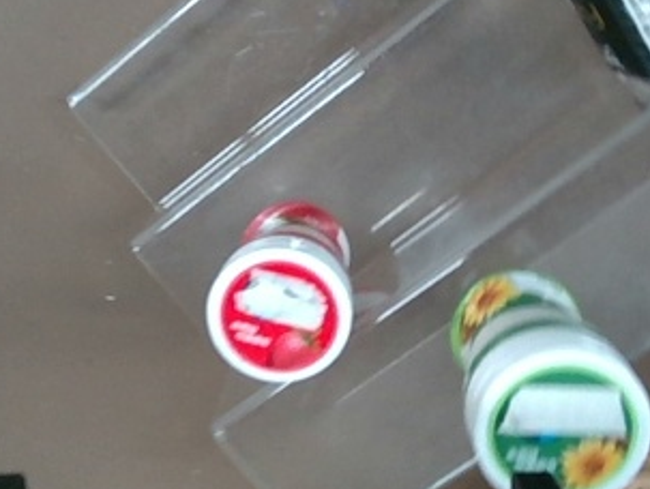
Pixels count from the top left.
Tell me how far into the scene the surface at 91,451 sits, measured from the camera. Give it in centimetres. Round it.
roughly 53 cm
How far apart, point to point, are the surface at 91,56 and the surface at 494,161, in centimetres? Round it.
roughly 23 cm
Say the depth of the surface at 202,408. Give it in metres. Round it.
roughly 0.52 m
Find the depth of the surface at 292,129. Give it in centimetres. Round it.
roughly 44 cm
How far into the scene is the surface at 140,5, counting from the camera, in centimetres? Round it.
roughly 45 cm
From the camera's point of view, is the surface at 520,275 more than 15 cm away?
yep
